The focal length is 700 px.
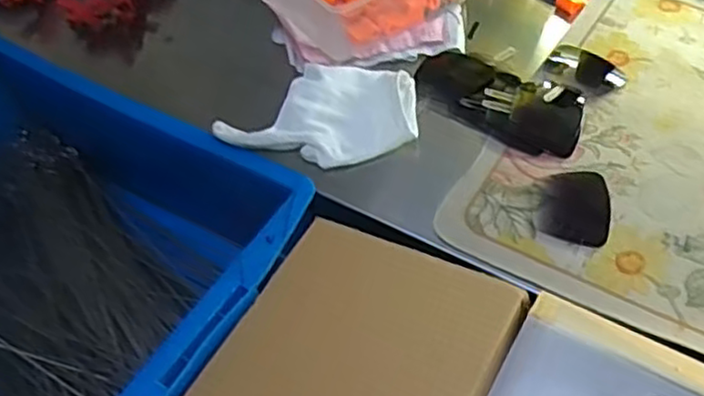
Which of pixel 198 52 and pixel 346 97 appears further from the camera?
pixel 198 52

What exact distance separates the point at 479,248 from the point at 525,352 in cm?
10.1

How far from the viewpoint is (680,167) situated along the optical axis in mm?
554

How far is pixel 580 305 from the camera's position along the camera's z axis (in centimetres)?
48.1

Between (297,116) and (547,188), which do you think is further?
(297,116)

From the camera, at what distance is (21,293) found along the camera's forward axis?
2.341 ft

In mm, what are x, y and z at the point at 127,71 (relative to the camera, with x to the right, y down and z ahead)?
(-226, -128, 767)

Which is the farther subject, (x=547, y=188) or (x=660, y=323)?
(x=547, y=188)

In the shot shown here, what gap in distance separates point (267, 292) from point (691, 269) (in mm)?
318

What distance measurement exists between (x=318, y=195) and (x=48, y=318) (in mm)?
296

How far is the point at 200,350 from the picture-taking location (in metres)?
0.499

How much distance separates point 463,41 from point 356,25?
10.3cm

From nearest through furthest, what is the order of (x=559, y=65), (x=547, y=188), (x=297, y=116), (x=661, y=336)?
(x=661, y=336) → (x=547, y=188) → (x=297, y=116) → (x=559, y=65)

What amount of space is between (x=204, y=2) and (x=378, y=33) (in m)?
0.235

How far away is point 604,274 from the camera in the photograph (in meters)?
0.501

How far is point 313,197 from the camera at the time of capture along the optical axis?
579 millimetres

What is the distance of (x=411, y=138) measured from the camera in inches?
23.48

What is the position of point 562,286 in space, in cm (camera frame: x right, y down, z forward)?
(15.6, 6.5, 49.5)

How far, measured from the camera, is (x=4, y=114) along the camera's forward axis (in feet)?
2.510

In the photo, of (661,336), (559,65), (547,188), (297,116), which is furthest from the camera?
(559,65)

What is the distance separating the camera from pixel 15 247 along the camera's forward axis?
29.21 inches

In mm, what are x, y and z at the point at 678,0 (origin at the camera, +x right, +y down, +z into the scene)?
(336, -202, 695)

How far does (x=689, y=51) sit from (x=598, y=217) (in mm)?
232
